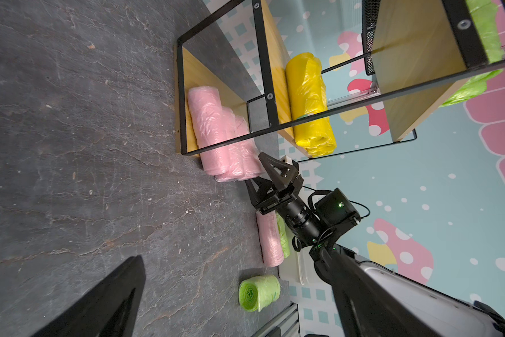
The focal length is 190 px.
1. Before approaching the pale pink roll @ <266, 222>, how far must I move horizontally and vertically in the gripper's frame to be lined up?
Right 8.8cm, down 28.1cm.
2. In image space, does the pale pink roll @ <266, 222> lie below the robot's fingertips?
No.
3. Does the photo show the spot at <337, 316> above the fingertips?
No.
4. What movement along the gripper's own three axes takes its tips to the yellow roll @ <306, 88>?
Right 11.0cm, up 4.8cm, forward 24.2cm.
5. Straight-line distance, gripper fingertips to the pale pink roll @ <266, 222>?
43.9cm.
